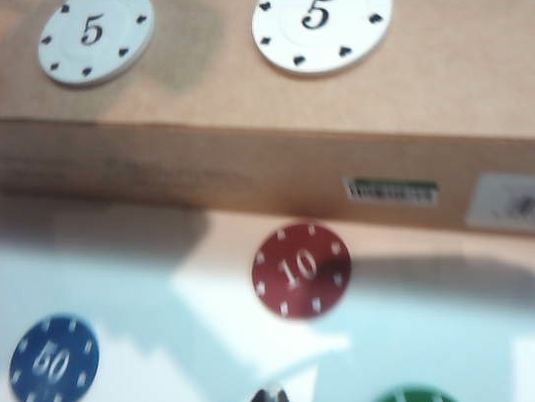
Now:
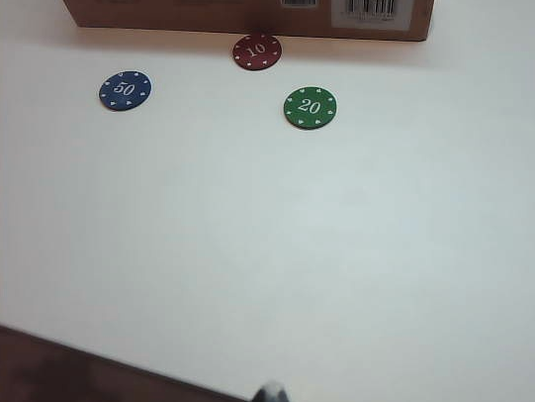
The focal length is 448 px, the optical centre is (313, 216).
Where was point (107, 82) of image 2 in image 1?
[23, 343]
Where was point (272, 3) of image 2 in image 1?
[328, 193]
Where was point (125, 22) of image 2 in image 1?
[55, 193]
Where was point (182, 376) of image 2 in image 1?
out of view
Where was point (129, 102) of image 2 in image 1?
[58, 398]
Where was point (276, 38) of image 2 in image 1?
[339, 233]
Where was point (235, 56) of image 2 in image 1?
[258, 284]
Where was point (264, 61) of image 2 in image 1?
[315, 301]
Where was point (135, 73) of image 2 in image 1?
[71, 324]
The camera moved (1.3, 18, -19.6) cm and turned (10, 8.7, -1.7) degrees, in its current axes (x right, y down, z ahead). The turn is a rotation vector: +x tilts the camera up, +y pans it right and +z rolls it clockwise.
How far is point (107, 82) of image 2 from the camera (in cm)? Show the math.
In image 1: (23, 343)
Lens distortion: small
With the camera's turn undone = (23, 343) rotated by (-10, -8.7, 1.7) degrees = (-118, 444)
Disparity in y = 444 - 82 = 362 px
Pixels from centre = 444 - 216 = 228 px
Depth = (focal length · move down - pixels from centre · move ahead) / disparity = (448 · 18 - 228 · (-19.6)) / 362 = (8064 - (-4468.8)) / 362 = 12532.8 / 362 = 34.6 cm
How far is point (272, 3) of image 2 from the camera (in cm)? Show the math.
In image 1: (328, 193)
Lens distortion: small
With the camera's turn undone = (328, 193) rotated by (-10, -8.7, 1.7) degrees = (259, 271)
Disparity in y = 271 - 3 = 268 px
Pixels from centre = 271 - 216 = 55 px
Depth = (focal length · move down - pixels from centre · move ahead) / disparity = (448 · 18 - 55 · (-19.6)) / 268 = (8064 - (-1078)) / 268 = 9142 / 268 = 34.1 cm
